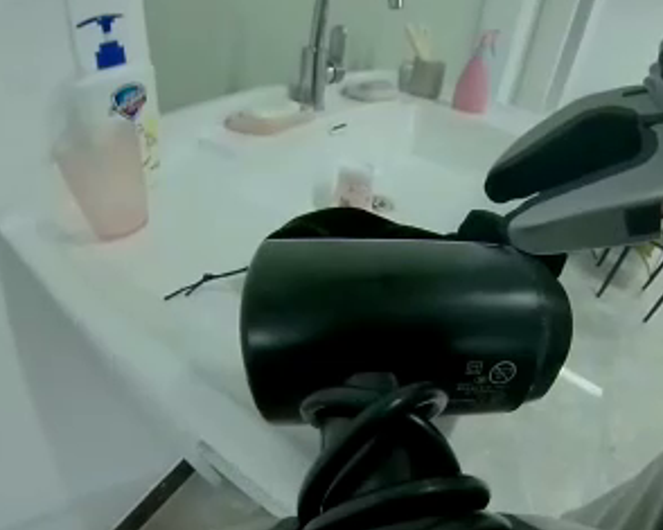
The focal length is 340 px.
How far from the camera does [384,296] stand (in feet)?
0.382

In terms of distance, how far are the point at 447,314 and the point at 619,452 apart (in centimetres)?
137.6

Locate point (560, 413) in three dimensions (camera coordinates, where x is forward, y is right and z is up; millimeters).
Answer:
(974, 824, -511)

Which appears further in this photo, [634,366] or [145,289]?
[634,366]

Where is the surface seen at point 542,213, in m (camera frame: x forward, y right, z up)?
(0.148, 0.099, 0.030)

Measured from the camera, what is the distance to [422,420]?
94 millimetres

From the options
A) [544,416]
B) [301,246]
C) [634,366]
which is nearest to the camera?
[301,246]

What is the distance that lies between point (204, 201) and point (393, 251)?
325 millimetres

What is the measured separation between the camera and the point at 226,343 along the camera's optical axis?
9.09 inches

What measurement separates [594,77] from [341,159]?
13.728ft

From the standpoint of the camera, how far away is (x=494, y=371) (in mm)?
109

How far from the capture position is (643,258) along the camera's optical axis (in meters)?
1.745

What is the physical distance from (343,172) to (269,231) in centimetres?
25.0

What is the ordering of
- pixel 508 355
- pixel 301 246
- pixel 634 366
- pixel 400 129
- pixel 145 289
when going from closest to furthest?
pixel 508 355
pixel 301 246
pixel 145 289
pixel 400 129
pixel 634 366

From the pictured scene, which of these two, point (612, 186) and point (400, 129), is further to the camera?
point (400, 129)

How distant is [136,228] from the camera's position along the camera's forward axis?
0.345m

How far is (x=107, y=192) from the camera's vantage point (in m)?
0.305

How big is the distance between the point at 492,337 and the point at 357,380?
5.1cm

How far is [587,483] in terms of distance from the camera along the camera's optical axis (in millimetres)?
771

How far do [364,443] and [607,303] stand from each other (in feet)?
6.341

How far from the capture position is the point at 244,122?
522 millimetres

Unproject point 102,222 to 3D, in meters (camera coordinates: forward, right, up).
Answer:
(0.318, -0.219, 0.049)

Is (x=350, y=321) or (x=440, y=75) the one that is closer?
(x=350, y=321)
